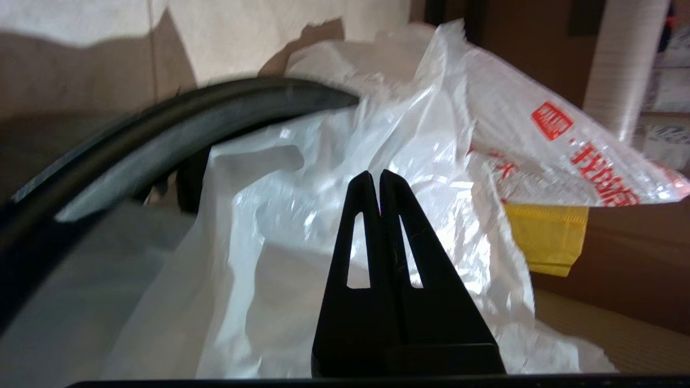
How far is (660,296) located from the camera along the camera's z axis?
775 millimetres

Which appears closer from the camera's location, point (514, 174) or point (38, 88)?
point (38, 88)

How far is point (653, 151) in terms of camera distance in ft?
1.791

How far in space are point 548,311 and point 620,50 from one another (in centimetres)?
49.0

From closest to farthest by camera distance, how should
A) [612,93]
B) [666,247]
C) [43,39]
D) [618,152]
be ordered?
[43,39] < [618,152] < [612,93] < [666,247]

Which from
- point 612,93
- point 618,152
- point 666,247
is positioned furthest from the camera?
point 666,247

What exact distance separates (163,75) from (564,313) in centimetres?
78.5

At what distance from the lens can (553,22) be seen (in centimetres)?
78.4

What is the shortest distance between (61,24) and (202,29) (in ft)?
0.398

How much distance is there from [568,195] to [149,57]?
0.443m

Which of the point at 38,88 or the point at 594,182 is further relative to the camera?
the point at 594,182

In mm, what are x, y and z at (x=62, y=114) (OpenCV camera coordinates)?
(-224, -65, 278)

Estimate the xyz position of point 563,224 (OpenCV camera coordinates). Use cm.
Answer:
(35.3, 4.6, 56.5)

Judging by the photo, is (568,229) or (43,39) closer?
(43,39)

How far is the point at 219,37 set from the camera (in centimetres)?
37.8

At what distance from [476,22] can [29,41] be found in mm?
896

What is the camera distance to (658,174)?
0.347m

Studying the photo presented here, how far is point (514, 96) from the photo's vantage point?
13.79 inches

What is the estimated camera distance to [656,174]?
0.347 metres

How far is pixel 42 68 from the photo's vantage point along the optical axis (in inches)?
10.56

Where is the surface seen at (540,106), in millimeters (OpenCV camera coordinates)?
(197, -91, 351)

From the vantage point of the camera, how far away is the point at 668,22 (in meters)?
0.556

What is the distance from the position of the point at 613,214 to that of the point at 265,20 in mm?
845
